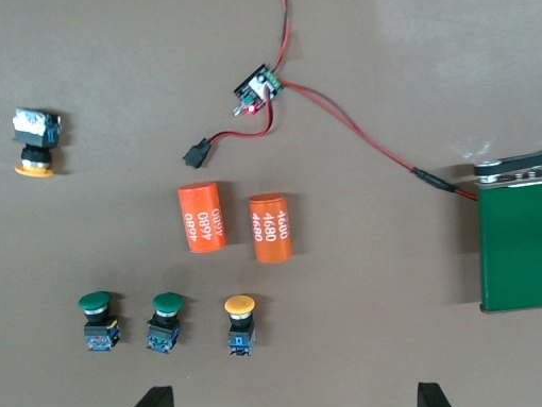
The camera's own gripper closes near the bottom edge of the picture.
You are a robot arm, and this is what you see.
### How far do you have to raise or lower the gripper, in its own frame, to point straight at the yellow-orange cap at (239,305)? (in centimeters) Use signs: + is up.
-6.0

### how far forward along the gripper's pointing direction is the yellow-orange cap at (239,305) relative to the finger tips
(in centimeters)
37.7

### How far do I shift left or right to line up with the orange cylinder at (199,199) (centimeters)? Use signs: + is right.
-13.9

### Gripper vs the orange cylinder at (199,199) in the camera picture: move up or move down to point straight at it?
up

